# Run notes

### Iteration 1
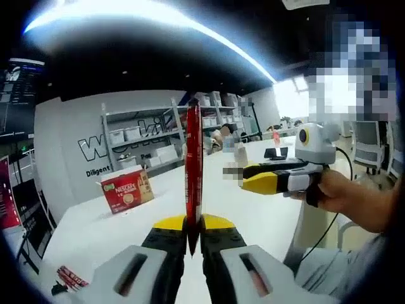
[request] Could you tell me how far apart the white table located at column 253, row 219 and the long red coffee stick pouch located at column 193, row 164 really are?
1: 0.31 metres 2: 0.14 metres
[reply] 1

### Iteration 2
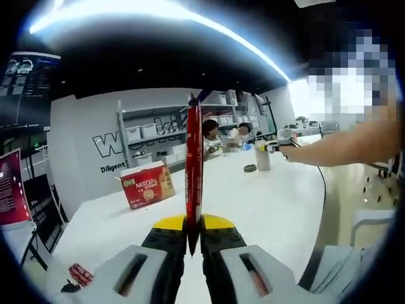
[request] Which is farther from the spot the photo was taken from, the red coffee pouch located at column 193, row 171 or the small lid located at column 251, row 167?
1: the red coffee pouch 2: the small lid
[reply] 2
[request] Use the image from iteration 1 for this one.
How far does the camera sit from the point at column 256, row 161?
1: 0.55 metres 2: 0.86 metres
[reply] 2
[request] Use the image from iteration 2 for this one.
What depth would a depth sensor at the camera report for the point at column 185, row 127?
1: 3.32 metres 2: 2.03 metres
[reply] 1

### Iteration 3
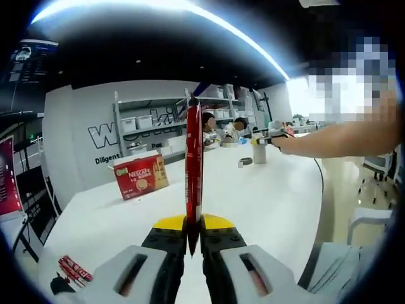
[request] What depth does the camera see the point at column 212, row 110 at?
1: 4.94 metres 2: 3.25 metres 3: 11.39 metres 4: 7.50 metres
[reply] 2
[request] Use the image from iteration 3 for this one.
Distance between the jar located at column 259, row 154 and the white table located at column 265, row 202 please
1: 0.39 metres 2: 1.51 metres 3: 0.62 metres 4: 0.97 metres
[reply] 1
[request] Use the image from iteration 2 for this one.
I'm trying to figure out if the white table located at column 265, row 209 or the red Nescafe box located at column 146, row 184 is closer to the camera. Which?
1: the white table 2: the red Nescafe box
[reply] 1
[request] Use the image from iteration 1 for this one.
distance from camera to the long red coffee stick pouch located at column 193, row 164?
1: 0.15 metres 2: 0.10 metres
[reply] 2
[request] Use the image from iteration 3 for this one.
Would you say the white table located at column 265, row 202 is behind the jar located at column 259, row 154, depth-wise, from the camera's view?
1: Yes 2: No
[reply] 2
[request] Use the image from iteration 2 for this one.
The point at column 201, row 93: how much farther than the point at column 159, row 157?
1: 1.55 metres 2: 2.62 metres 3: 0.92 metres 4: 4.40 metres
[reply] 3
